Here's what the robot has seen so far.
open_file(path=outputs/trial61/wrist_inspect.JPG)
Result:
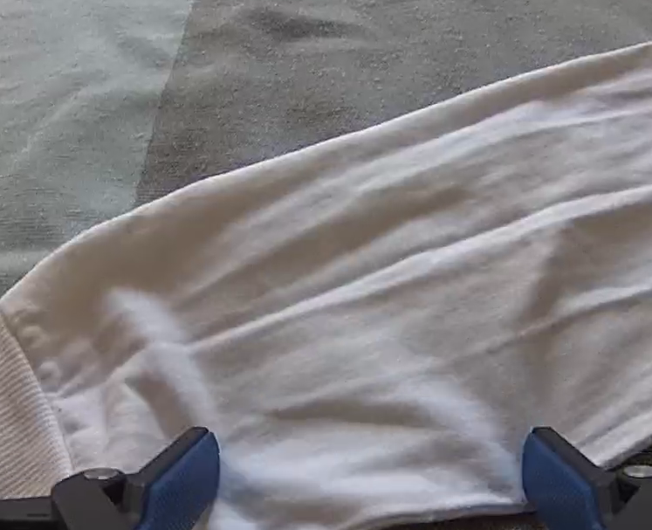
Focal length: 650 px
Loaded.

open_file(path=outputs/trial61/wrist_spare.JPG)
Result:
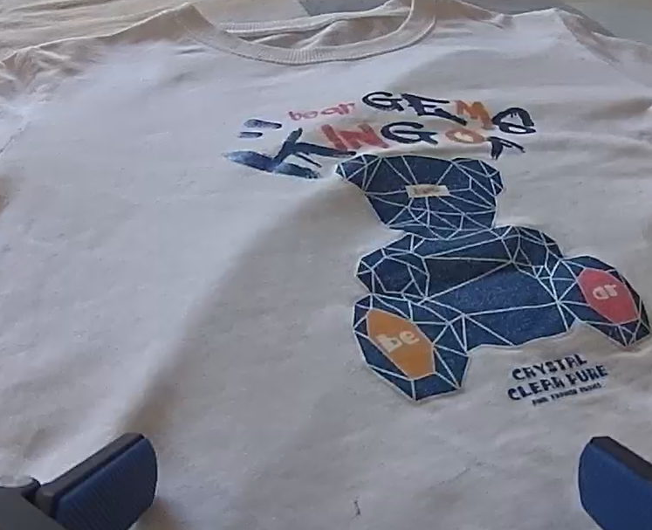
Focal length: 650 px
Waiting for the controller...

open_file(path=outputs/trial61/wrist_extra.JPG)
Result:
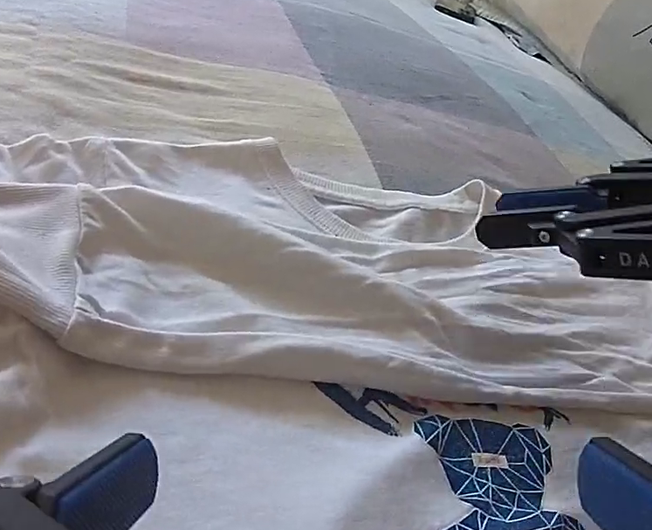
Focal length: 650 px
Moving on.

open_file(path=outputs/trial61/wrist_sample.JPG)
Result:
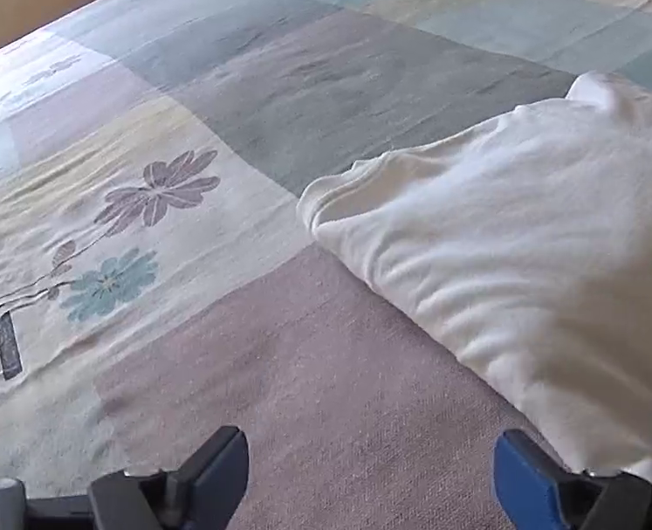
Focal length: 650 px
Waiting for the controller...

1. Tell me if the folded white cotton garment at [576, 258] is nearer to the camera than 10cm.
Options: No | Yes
No
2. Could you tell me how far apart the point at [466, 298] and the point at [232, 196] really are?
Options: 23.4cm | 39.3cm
23.4cm
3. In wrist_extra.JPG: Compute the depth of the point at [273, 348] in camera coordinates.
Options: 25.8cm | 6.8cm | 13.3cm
25.8cm
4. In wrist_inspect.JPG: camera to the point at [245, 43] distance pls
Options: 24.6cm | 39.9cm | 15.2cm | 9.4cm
24.6cm
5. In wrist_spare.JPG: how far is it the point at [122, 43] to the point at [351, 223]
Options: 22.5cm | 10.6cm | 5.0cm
22.5cm
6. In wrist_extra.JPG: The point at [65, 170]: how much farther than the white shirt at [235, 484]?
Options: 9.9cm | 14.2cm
9.9cm
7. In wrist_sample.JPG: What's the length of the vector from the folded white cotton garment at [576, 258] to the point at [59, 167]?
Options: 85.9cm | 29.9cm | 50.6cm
50.6cm
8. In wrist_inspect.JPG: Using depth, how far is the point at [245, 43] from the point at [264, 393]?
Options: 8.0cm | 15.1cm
15.1cm
